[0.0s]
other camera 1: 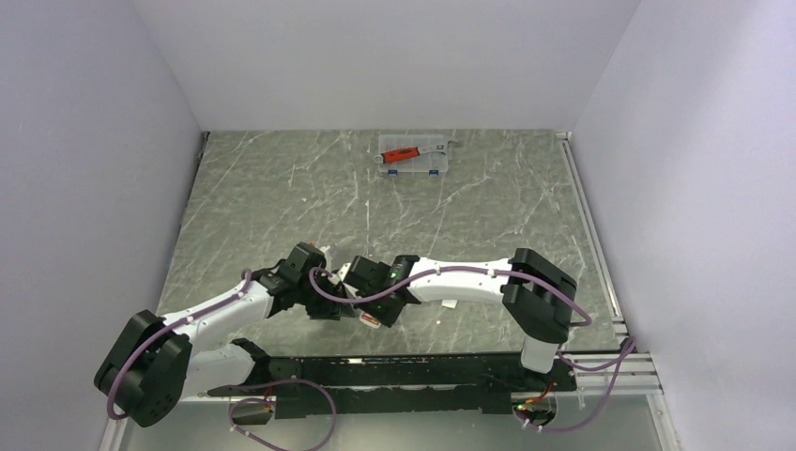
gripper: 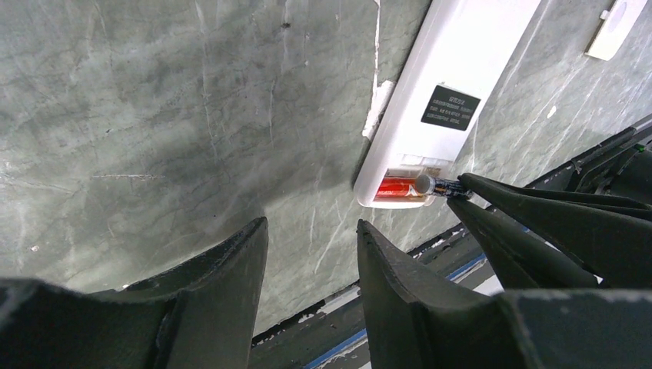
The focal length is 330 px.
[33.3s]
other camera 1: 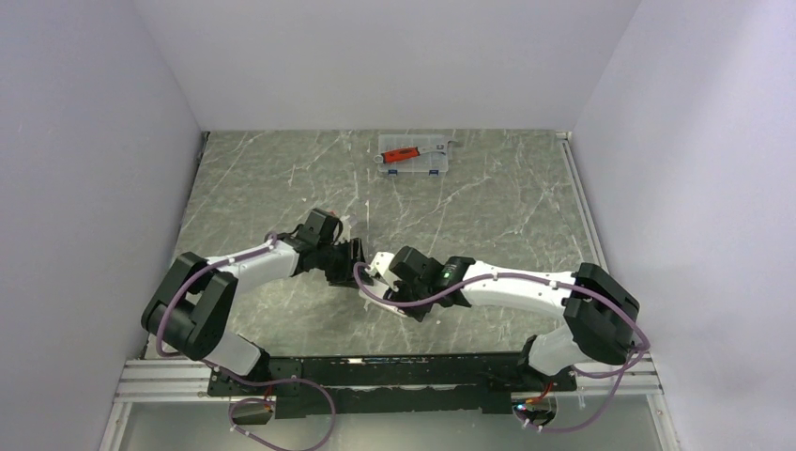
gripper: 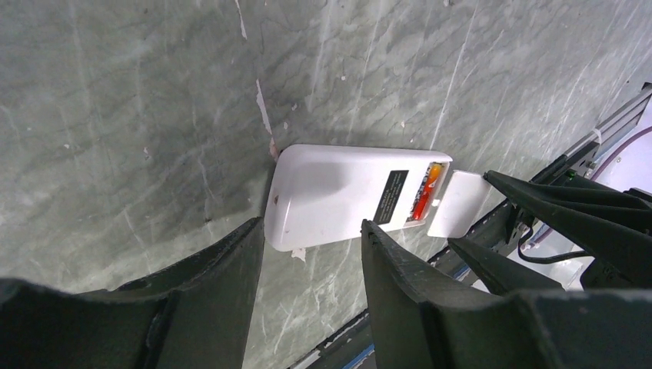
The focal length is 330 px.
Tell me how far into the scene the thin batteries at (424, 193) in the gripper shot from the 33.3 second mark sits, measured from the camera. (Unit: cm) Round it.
22 centimeters
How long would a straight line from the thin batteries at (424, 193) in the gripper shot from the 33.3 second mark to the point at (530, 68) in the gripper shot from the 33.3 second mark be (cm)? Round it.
15 centimeters
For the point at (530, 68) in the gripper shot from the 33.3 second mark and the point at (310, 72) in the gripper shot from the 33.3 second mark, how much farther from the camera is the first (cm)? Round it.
12 centimeters
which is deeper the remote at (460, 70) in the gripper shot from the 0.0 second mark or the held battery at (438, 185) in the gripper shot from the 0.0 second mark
the held battery
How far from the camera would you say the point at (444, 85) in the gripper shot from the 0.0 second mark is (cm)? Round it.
15 centimeters
